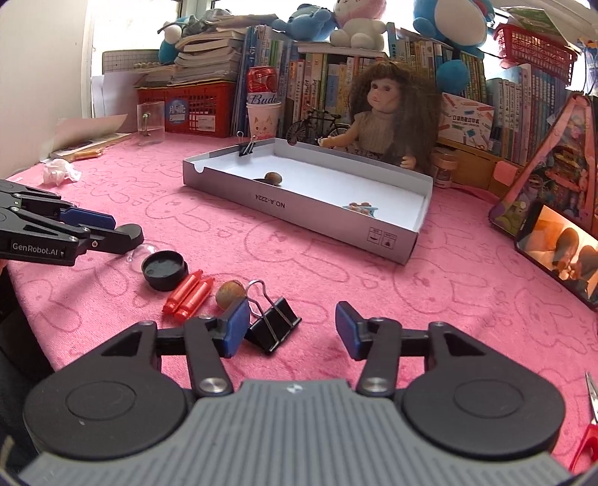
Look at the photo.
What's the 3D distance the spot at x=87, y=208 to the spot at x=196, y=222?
~0.168 m
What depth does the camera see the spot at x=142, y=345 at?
~0.070 m
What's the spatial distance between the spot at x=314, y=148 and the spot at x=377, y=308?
~0.362 m
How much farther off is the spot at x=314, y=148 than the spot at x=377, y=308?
~0.291 m
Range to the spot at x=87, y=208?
~0.285 m
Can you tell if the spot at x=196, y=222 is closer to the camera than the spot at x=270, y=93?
Yes
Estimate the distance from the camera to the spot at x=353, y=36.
~0.504 m
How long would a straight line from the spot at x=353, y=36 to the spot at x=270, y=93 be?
~0.240 m
